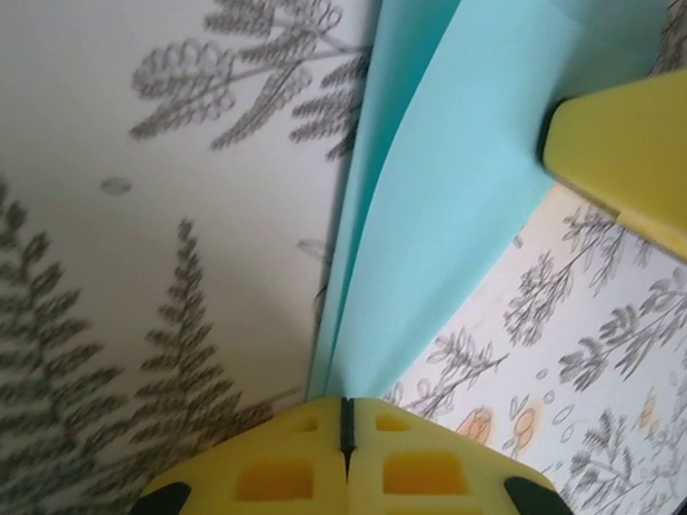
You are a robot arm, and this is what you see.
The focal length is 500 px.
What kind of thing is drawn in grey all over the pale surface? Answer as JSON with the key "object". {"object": "plants"}
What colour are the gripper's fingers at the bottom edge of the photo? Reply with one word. Yellow
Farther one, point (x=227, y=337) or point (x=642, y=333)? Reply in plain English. Point (x=642, y=333), I'd say.
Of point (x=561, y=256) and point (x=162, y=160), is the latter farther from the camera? no
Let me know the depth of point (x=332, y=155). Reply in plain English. Roughly 3.1 inches from the viewpoint.
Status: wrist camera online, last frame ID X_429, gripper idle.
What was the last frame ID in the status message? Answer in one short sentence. The last frame ID was X_429.
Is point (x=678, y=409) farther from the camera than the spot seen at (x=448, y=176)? yes
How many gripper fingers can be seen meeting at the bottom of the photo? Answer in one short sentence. There are two gripper fingers.
